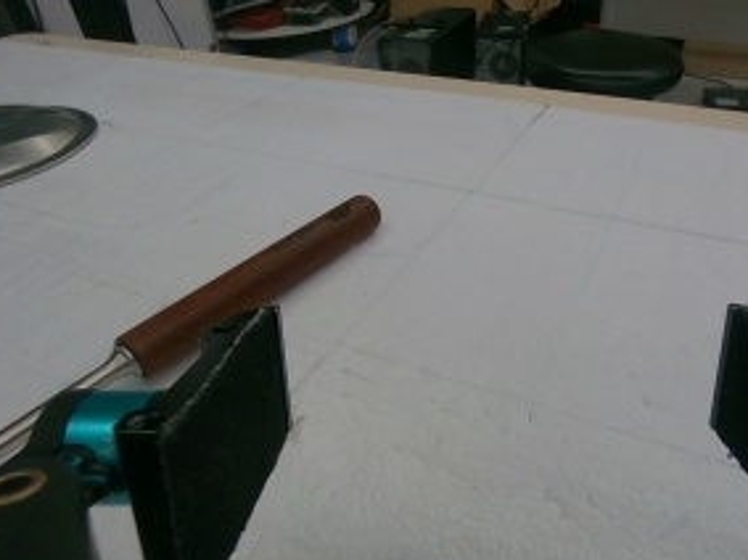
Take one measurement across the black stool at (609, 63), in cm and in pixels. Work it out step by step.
Actual size ≈ 29.2 cm
Edges: (527, 54), (682, 71)
Size in the image = √((682 − 527)² + (71 − 54)²) = 156 px
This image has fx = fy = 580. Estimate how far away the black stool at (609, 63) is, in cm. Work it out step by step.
Depth = focal length × actual size ÷ size in the image = 580 × 29.2 ÷ 156 = 108.6 cm
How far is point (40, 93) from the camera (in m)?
0.454
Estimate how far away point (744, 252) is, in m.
0.242
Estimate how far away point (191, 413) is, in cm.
6.9
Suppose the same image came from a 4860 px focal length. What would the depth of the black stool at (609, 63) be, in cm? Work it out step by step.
Depth = focal length × actual size ÷ size in the image = 4860 × 29.2 ÷ 156 = 909.7 cm
